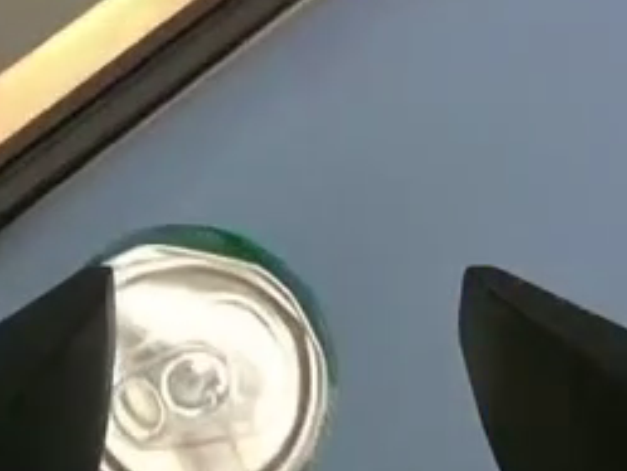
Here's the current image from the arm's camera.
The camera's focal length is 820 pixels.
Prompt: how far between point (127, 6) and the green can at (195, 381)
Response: 7.2in

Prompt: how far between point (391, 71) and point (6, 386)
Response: 10.3in

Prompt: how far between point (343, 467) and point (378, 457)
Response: 0.5in

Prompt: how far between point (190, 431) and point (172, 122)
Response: 6.2in

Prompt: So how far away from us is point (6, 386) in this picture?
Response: 2.7in

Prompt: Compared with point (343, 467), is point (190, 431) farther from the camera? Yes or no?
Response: no

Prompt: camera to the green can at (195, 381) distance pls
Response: 6.4in

